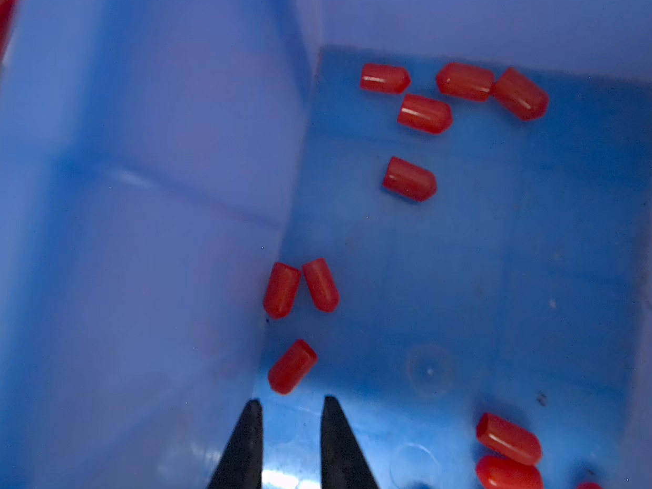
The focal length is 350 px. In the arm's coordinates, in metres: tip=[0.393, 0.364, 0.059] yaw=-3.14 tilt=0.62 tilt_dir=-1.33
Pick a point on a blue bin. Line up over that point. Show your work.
Blue bin: pixel (591, 296)
Going straight down, the gripper lands at: (315, 372)
Error right in the picture: about 0.098 m
Error up in the picture: about 0.029 m
Picture right, in the arm's axes = (cos(yaw), sin(yaw)) = (cos(-3.14), sin(-3.14)) = (-1.000, -0.002)
Picture up, in the arm's axes = (-sin(yaw), cos(yaw)) = (0.002, -1.000)
Move = error right * picture right + error up * picture up = 0.098 * (-1.000, -0.002) + 0.029 * (0.002, -1.000) = (-0.098, -0.029) m
Goal = tip + move = (0.393, 0.364) + (-0.098, -0.029) = (0.295, 0.335) m
Length of the move = sqrt((-0.098)^2 + (-0.029)^2) = 0.102 m
Lined up to begin with (within 0.02 m)? 0.102 >= 0.02, so no
